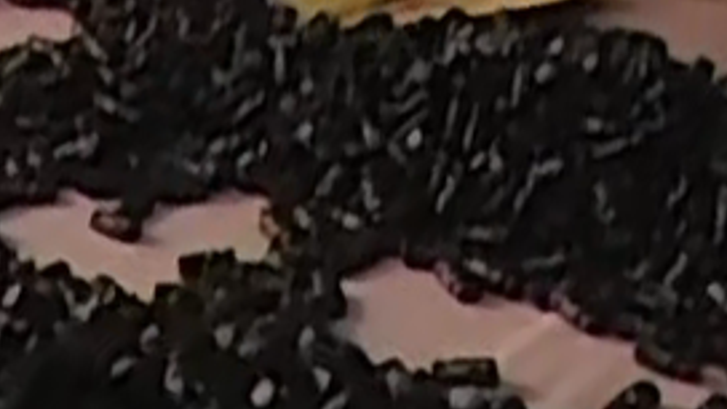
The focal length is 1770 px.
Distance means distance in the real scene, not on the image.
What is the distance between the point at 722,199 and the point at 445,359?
15.6 cm

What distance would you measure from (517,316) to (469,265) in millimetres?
49

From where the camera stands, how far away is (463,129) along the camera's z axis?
33.71 inches

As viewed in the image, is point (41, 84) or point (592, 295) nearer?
point (592, 295)

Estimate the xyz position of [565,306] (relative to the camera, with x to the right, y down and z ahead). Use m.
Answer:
(0.087, 0.044, 0.767)

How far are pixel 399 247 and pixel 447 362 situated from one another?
11.7 cm

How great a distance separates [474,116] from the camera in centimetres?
85.6

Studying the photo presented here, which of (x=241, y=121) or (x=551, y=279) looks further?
(x=241, y=121)

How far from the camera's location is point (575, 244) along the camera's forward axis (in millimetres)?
797

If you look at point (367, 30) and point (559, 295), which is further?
point (367, 30)

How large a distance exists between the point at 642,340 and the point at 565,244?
76 mm

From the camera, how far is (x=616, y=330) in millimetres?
748

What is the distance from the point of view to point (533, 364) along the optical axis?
73.1cm

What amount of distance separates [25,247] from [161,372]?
275 mm

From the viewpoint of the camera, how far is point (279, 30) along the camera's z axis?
1.007 m

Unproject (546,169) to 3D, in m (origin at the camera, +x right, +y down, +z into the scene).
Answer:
(0.086, -0.016, 0.839)

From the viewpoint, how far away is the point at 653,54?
2.780 feet

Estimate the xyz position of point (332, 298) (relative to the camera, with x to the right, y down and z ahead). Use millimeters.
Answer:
(-14, 41, 784)

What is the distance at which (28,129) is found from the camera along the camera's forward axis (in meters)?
0.941

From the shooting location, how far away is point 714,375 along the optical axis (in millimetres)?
709

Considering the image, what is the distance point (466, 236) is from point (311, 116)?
12.5 cm
